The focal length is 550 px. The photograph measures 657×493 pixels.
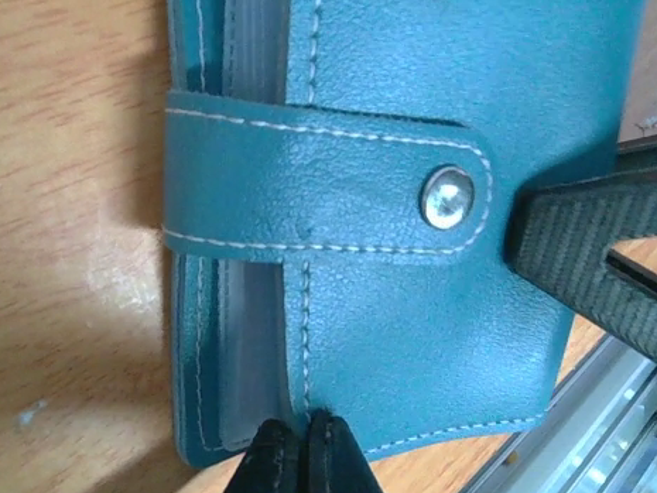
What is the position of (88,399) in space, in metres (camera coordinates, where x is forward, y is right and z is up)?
(0.080, -0.036, -0.023)

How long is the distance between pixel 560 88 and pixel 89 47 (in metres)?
0.073

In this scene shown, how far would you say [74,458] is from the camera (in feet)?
0.264

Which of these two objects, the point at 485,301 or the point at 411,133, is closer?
the point at 411,133

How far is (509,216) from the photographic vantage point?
0.323 feet

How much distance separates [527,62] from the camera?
0.290 ft

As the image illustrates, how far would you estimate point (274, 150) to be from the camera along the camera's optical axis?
0.233 ft

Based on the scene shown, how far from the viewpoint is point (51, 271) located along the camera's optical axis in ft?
0.240

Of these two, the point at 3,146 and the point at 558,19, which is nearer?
the point at 3,146

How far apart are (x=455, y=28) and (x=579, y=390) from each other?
0.650 feet

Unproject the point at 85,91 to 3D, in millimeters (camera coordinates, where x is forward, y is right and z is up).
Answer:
(72, -32, 21)

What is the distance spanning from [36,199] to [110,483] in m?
0.047

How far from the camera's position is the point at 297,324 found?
8.2 centimetres

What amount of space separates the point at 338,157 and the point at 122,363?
45 mm

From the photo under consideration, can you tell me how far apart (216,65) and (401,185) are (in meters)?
0.031

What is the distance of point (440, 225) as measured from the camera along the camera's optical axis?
0.084 meters

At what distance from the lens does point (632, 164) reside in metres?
0.110

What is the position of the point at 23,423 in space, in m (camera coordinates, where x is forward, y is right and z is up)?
(0.074, -0.043, -0.025)

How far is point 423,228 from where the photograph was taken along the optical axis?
0.275 feet

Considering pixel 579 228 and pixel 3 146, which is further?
pixel 579 228

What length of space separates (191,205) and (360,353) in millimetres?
37
